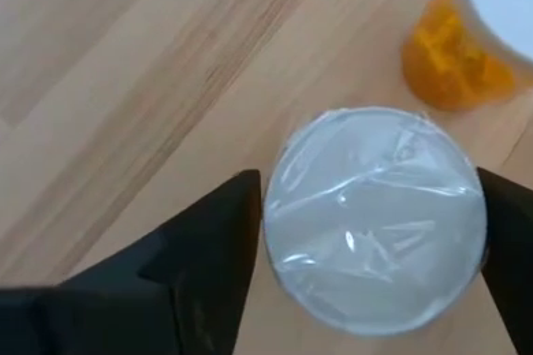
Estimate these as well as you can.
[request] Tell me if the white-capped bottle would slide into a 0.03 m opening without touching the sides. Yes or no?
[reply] no
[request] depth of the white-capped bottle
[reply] 0.091 m
